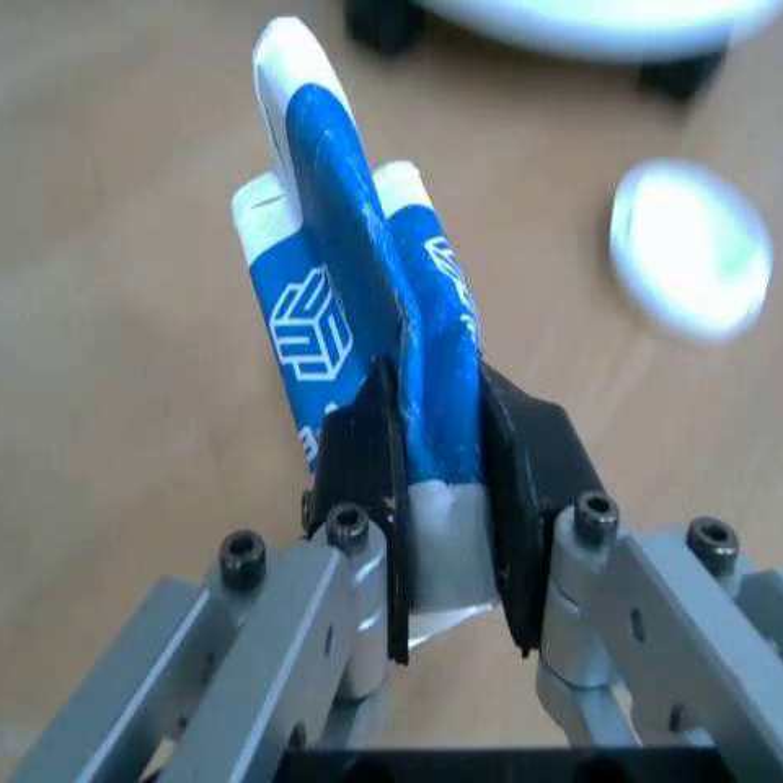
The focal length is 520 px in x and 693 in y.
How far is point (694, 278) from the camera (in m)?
0.337
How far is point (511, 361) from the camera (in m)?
0.321
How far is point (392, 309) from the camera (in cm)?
12.5
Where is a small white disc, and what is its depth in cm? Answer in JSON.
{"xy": [689, 245], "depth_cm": 34.8}
